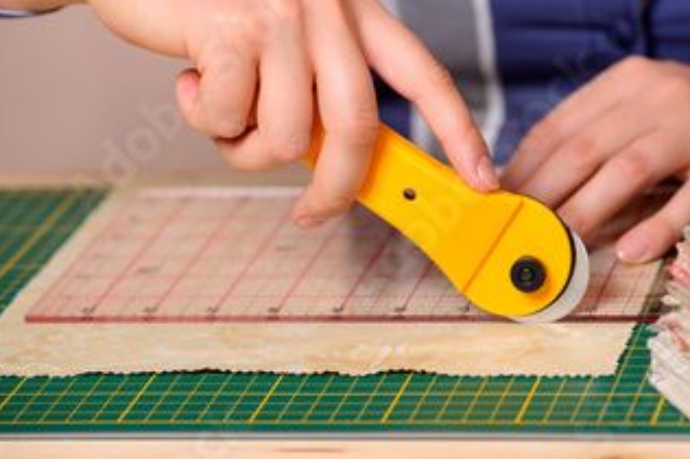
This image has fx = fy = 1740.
| the rotary cutter at x=477, y=232 physical width | 4.1 cm |
| the rotary cutter at x=477, y=232 camera range | 69.2 cm |
| range to the quilting ruler at x=289, y=267 | 76.5 cm |
